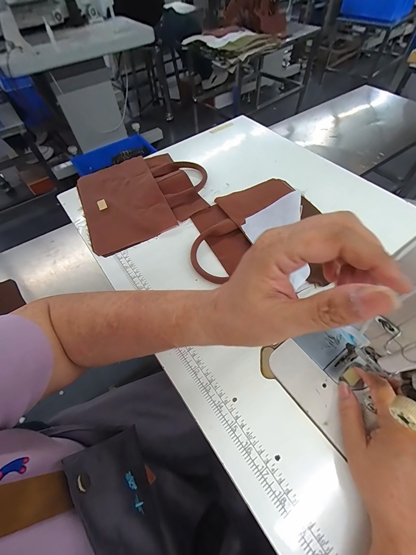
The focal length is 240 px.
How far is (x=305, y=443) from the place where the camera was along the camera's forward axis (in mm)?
260

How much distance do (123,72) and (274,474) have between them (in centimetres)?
238.9

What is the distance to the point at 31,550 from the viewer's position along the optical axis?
0.16 metres

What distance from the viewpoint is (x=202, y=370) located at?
1.008ft

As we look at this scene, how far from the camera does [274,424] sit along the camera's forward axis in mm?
272

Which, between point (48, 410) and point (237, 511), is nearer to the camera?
point (237, 511)

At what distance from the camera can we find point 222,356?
316 millimetres

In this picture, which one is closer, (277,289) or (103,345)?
(277,289)

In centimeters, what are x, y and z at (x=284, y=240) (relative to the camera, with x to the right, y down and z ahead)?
(4.6, -2.2, 14.3)

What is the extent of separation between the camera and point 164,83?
2190mm

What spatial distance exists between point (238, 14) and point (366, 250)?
219.0cm

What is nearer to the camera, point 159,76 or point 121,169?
point 121,169

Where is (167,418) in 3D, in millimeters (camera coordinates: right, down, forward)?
(-64, 225, 381)

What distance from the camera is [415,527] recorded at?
18.9 cm

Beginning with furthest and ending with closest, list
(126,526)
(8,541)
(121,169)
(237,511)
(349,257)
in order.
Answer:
(121,169) > (237,511) > (126,526) > (8,541) > (349,257)

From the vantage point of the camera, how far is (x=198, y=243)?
41.2 centimetres

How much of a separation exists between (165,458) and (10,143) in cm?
208.8

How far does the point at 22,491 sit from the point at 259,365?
0.25m

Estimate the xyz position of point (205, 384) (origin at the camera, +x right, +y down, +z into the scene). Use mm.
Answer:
(-3, 134, 298)

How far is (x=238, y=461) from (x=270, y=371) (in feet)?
0.34

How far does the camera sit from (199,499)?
372 millimetres

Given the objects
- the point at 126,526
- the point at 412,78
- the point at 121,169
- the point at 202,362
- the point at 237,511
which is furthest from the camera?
the point at 412,78

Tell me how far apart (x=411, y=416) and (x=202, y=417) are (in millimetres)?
200
